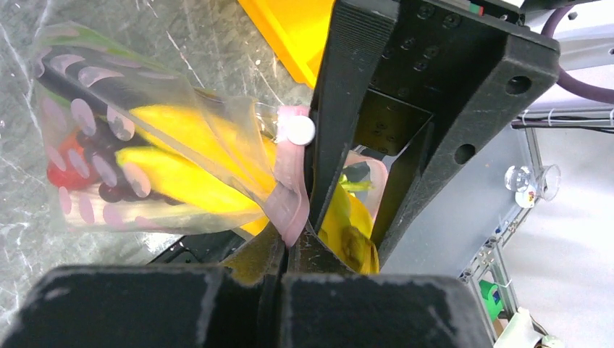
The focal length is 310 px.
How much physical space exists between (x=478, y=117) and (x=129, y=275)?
5.04 inches

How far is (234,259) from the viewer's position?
86 mm

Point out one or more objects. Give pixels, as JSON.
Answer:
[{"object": "pink zipper", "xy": [289, 189]}]

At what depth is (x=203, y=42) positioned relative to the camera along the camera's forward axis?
15.54 inches

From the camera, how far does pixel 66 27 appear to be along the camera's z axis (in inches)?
12.76

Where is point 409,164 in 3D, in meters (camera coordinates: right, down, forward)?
(0.050, -0.006, 0.151)

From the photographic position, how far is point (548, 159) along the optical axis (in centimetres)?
93.3

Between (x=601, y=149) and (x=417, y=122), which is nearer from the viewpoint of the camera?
(x=417, y=122)

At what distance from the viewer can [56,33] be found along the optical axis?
1.043ft

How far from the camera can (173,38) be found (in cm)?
37.7

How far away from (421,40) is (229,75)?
339 millimetres

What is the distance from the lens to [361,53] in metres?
0.116

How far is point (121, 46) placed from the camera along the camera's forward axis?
0.351 metres

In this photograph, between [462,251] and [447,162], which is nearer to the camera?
[447,162]

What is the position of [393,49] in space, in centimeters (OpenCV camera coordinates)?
(3.6, -5.2, 12.9)

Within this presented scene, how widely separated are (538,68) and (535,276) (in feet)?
5.579

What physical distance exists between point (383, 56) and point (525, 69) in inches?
2.07

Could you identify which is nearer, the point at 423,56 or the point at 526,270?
the point at 423,56
